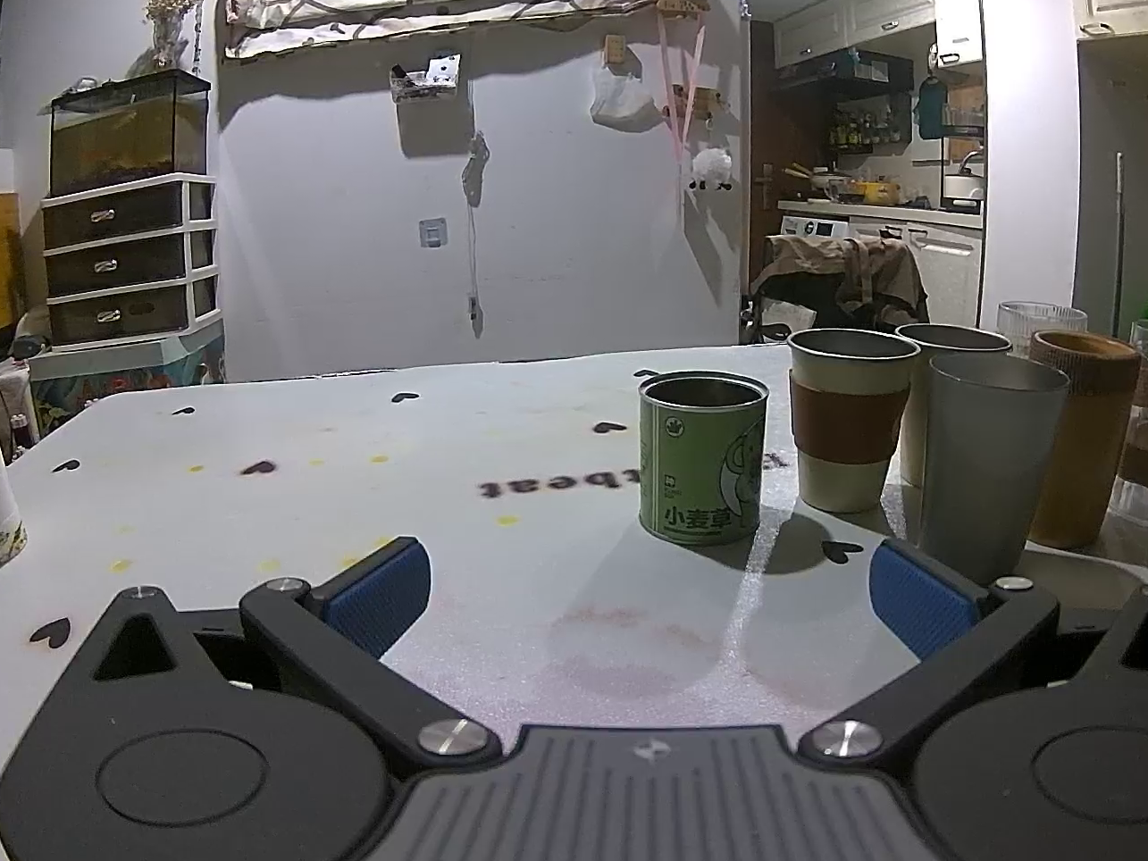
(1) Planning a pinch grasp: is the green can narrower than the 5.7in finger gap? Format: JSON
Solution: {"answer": true}
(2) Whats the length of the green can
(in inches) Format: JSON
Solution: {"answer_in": 4.1}
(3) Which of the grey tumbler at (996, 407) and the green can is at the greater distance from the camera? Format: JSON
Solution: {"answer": "green can"}
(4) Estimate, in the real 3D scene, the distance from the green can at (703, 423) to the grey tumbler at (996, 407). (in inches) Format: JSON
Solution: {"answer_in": 5.7}
